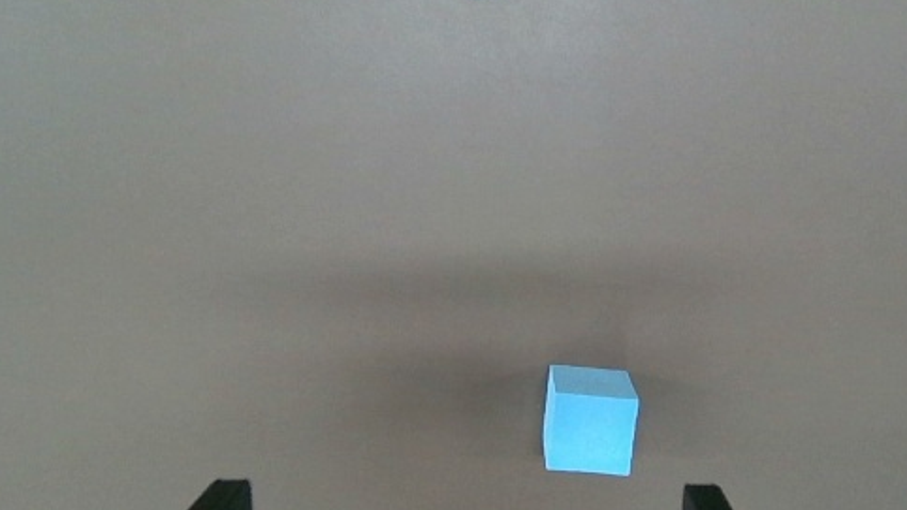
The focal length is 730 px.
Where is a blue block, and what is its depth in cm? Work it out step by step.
Pixel: (591, 411)
Endpoints: (586, 470), (595, 369)
Span in pixels = √((595 - 586)² + (470 - 369)²) = 101 px
True span ≈ 7.4 cm
Depth = focal length × true span / span in pixels = 730 × 7.4 / 101 = 53.5 cm
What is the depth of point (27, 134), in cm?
53.2
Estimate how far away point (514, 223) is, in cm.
54.7
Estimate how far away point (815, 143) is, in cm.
53.7
